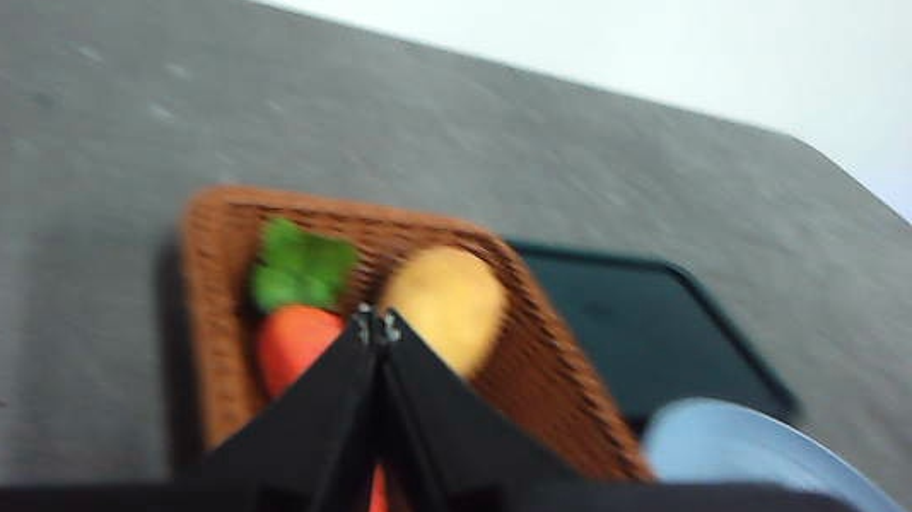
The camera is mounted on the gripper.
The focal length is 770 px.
(1) I'd like the distance from the camera to the tan potato. (in meters) Leave out the unit.
Solution: 0.373
(2) What's the distance between the gripper's fingertips and the carrot @ x=294, y=335, in meters? Leave out the unit.
Solution: 0.215
(3) Relative to the TCP, is the tan potato off to the right? Write 1 for yes and 0 for no.
Solution: 1
